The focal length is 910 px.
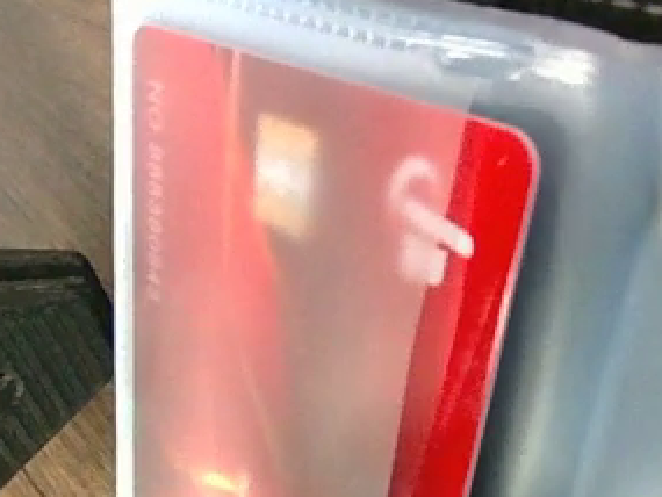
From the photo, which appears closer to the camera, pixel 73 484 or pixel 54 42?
pixel 54 42

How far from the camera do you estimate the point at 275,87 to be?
0.294ft

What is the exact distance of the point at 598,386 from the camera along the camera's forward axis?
7.5 centimetres

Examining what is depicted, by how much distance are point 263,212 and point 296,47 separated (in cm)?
1.7

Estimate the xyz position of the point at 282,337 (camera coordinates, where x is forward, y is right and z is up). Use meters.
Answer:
(0.096, -0.005, -0.010)

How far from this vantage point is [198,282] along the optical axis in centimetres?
10.5

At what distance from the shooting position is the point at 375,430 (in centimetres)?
8.9

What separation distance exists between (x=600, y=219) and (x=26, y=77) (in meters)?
0.11

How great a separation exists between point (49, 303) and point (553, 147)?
0.08 m

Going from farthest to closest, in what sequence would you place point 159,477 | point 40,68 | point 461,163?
point 40,68
point 159,477
point 461,163

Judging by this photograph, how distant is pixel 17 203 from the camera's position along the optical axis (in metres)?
0.16

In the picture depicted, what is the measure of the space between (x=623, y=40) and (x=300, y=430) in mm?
49

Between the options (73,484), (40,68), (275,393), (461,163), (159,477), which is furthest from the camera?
(73,484)

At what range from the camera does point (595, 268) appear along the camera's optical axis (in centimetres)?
7.2

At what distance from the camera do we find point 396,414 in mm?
86

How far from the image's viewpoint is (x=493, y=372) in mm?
78

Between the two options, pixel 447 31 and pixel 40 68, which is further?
pixel 40 68

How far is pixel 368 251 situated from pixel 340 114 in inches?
0.49

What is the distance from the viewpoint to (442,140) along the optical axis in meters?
0.08

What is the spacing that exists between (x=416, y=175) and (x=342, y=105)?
1.0cm

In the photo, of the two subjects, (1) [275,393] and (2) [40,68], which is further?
(2) [40,68]

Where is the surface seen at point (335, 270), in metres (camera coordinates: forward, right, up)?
(0.088, 0.000, -0.002)

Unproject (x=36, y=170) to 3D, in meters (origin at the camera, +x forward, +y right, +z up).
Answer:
(0.153, -0.051, 0.013)
